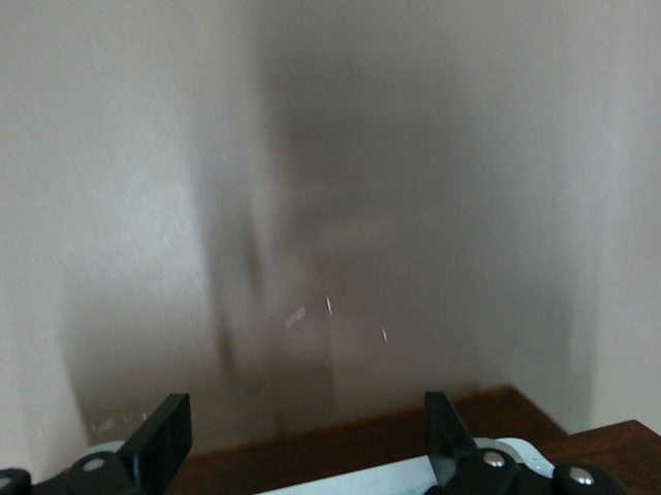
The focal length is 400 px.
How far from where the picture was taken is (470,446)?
0.114m

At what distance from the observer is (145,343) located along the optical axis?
255 millimetres

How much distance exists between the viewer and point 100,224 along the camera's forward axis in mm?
236

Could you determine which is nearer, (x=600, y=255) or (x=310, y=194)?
(x=310, y=194)

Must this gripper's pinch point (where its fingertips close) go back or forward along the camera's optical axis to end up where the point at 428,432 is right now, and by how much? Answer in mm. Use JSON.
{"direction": "back", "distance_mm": 23}

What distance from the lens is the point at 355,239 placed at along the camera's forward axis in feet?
0.879

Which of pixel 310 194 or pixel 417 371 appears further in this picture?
pixel 417 371

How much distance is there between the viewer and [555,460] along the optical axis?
22.1 cm

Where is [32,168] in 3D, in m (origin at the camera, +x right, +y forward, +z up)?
(-0.170, 0.224, 0.047)

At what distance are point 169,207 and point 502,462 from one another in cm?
21.5

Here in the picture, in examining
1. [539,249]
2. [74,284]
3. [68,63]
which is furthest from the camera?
[539,249]

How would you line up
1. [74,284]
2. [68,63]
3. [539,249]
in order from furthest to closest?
[539,249], [74,284], [68,63]

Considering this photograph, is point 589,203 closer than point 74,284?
No

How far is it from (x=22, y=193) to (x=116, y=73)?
87mm

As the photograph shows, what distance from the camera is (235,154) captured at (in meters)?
0.243

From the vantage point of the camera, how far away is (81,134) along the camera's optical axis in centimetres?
22.5

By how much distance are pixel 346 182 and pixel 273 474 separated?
193 mm

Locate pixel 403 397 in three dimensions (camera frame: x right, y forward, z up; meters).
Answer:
(0.052, 0.299, -0.109)

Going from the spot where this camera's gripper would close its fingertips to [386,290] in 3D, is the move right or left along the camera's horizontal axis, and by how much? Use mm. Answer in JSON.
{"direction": "right", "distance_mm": 47}

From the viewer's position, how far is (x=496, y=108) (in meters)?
0.268

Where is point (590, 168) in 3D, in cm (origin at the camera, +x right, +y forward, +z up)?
(18.8, 29.1, 6.1)

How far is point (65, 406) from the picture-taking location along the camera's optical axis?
0.831 ft

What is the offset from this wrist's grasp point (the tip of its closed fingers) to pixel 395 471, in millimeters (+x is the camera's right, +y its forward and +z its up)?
(40, 30, -45)

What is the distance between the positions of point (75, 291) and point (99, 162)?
8.0cm

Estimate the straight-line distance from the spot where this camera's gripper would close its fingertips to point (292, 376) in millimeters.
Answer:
119

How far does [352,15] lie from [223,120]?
10.0 cm

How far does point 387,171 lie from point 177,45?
0.145 meters
